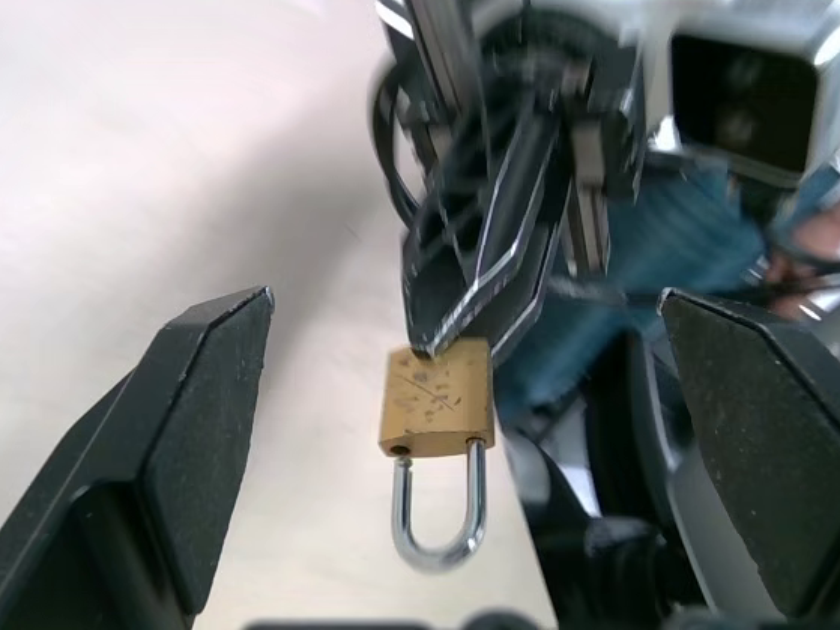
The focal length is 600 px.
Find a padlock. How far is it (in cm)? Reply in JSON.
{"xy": [439, 412], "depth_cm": 11.7}
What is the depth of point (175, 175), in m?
0.291
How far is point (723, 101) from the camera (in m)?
0.148
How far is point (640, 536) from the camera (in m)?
0.376
